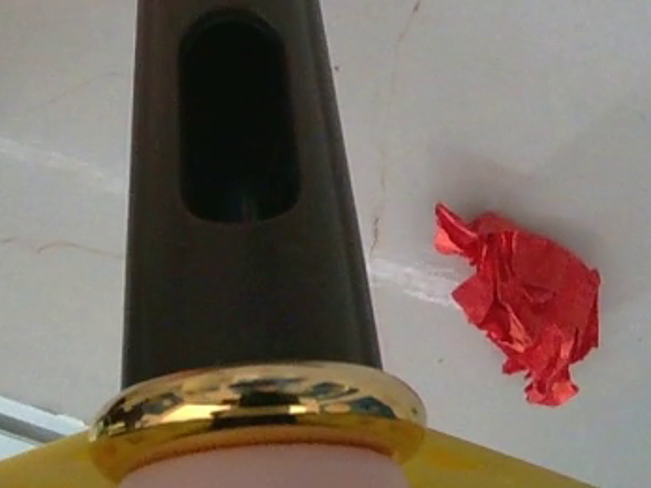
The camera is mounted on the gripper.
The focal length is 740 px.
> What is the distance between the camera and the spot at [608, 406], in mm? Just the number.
276
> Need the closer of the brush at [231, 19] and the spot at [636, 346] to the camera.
brush at [231, 19]
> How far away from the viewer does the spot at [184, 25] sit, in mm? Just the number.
82
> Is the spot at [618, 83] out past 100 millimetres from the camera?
Yes.
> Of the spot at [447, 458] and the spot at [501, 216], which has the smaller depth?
spot at [447, 458]
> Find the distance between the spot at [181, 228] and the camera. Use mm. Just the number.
73
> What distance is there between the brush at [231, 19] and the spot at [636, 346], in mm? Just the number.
225
